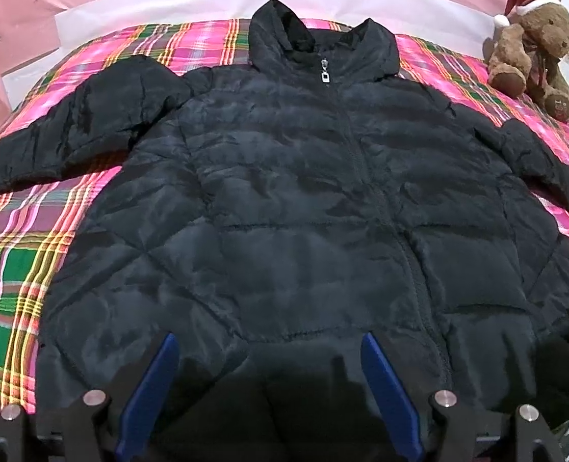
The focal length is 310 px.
Q1. Camera distance of the spot at pixel x=32, y=298?
A1. 18.8 centimeters

Q2. Point to the black quilted puffer jacket, then give the depth in cm.
A2. x=303, y=227, 22.4 centimeters

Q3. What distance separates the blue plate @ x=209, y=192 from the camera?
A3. I don't see the blue plate anywhere in the frame.

